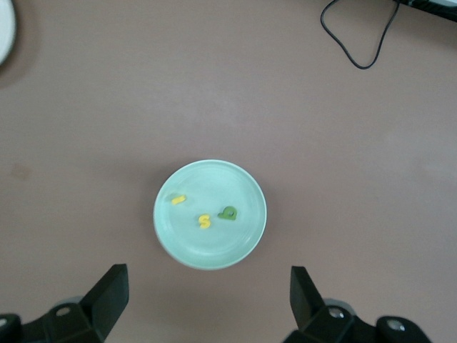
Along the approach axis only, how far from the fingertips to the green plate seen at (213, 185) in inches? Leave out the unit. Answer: 13.4
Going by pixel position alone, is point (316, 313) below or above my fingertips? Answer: Below.
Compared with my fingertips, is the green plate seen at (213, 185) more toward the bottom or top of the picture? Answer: Top.
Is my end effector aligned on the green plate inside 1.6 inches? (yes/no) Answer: Yes.
